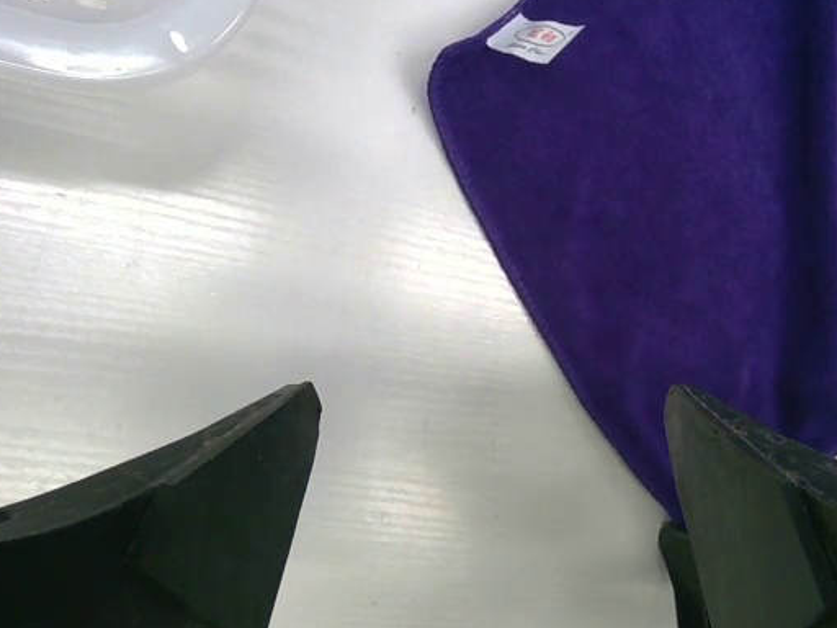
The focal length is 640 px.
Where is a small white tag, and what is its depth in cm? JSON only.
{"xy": [535, 41], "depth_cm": 27.9}
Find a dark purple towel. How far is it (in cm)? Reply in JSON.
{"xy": [734, 200], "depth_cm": 32.8}
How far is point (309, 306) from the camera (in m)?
0.250
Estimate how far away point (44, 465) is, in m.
0.218
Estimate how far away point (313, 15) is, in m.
0.242
